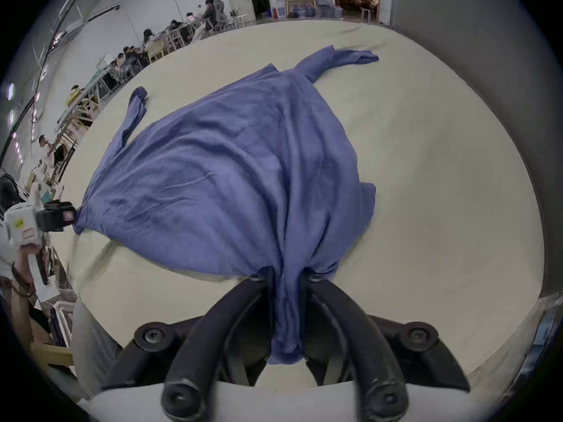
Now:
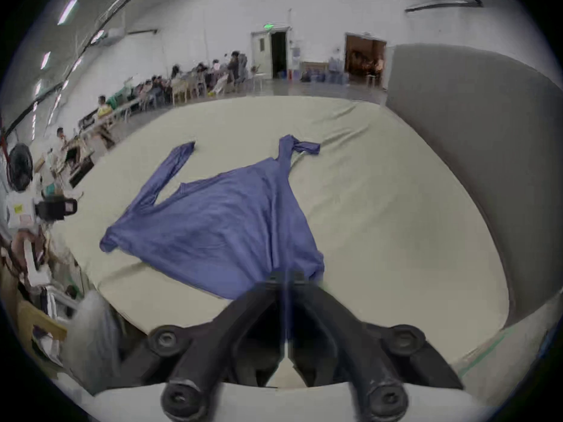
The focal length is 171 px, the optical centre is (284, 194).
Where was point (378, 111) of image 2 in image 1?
[387, 31]
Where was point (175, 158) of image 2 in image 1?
[142, 107]
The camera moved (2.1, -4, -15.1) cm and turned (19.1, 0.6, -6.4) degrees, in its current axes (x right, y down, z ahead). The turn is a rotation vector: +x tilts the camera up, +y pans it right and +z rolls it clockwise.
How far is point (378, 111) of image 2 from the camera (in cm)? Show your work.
In image 1: (387, 31)
Lens distortion: too large to triangulate
Estimated depth ≈ 91.5 cm
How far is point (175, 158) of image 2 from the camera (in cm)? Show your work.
In image 1: (142, 107)
Lens distortion: too large to triangulate
Estimated depth ≈ 57.2 cm
